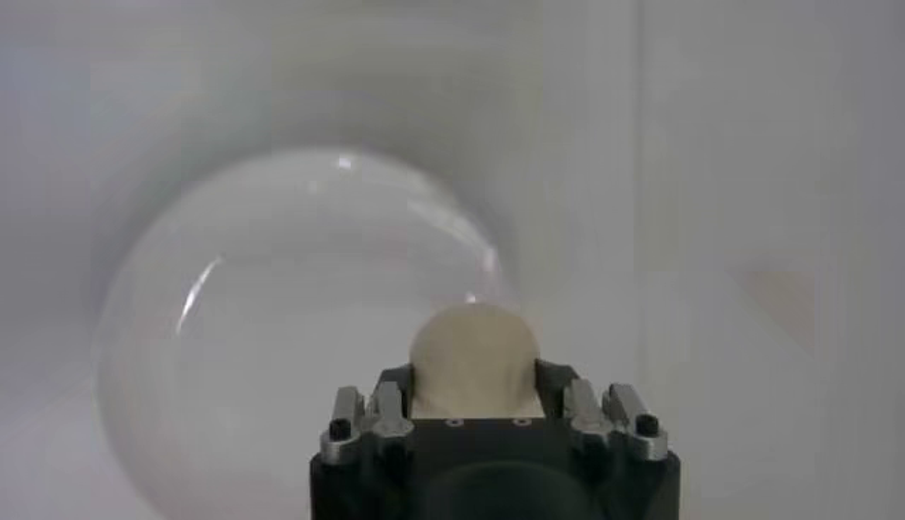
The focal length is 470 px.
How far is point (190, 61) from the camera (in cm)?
33.4
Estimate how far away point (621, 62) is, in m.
0.47
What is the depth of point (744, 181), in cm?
53.4
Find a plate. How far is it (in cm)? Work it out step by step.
Pixel: (212, 353)
Edge pixels: (128, 475), (416, 169)
Size in pixels = sqrt((416 - 128)^2 + (475 - 169)^2) = 420 px
True size: about 30.2 cm
Depth = focal length * true size / size in pixels = 470 * 30.2 / 420 = 33.8 cm
